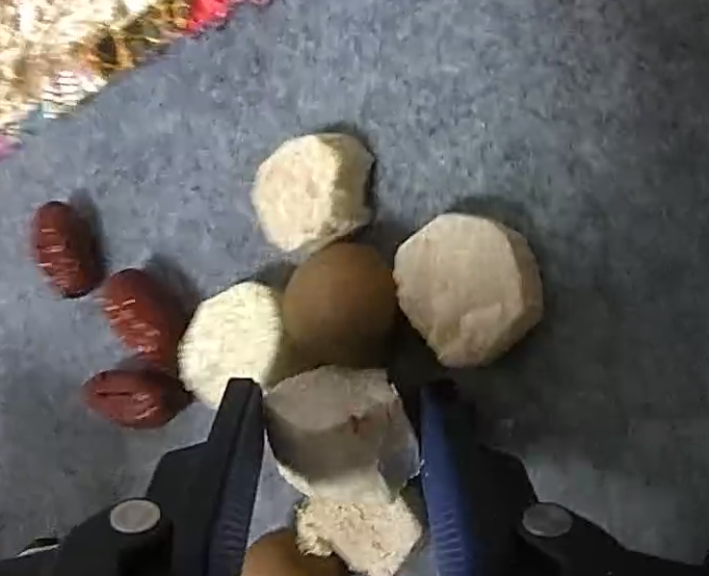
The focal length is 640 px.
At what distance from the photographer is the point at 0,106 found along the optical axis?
8.89 inches

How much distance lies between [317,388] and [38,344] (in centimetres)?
12.3

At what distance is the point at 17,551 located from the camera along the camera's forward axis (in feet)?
0.66

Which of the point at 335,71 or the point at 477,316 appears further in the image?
the point at 335,71

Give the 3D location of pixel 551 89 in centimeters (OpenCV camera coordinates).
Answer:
(3.7, -3.6, 11.1)

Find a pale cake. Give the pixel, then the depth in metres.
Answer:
[339,418], 0.112 metres

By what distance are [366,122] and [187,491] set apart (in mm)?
84

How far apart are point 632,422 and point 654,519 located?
0.02m

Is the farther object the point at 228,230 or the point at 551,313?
the point at 228,230

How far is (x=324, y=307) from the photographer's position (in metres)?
0.12

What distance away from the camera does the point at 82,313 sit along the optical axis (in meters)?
0.18

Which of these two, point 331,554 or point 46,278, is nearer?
point 331,554

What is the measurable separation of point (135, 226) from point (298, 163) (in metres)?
0.07

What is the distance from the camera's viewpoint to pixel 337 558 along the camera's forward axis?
5.05 inches

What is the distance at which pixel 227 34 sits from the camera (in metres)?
0.15

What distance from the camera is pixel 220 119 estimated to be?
0.511ft

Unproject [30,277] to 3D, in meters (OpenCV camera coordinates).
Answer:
(-0.109, -0.002, 0.198)

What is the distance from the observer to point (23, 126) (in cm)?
20.6
